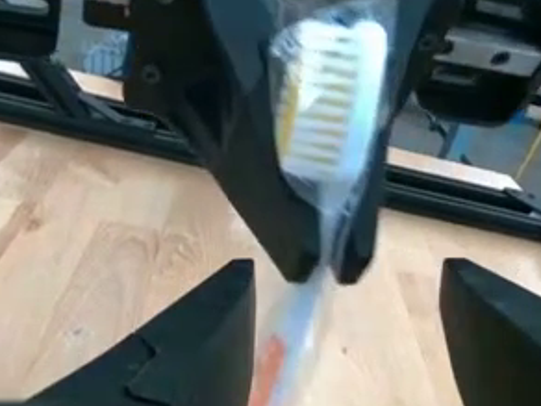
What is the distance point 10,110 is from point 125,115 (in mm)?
100

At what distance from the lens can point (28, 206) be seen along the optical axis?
0.435 metres

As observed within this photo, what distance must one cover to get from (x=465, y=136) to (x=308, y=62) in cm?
259.5

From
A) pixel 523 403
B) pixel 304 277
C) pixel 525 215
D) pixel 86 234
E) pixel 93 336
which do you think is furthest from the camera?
pixel 525 215

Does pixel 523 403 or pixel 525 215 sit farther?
pixel 525 215

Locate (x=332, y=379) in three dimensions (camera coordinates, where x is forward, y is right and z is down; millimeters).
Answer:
(356, 37, 103)

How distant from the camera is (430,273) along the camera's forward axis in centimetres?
49.6

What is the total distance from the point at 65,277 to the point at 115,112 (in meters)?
0.242

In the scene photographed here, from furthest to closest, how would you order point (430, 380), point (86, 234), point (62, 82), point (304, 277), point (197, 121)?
1. point (62, 82)
2. point (86, 234)
3. point (430, 380)
4. point (197, 121)
5. point (304, 277)

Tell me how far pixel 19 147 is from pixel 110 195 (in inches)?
3.89

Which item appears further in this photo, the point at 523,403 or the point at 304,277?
the point at 304,277

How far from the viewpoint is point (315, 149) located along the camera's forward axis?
114mm

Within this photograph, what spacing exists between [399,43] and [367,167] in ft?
0.131

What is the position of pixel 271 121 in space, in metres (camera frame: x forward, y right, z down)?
(0.120, 0.000, -0.016)

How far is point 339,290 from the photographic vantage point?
0.440 meters

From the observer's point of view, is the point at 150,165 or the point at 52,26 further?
the point at 150,165

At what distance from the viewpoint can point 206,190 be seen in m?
0.526

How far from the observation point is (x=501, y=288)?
0.294ft

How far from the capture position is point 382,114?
0.121m

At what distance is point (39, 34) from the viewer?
0.168 m

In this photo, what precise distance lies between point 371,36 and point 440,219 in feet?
1.644

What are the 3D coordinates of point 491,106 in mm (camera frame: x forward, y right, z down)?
(201, 76, -33)

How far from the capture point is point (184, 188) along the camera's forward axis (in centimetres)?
52.0
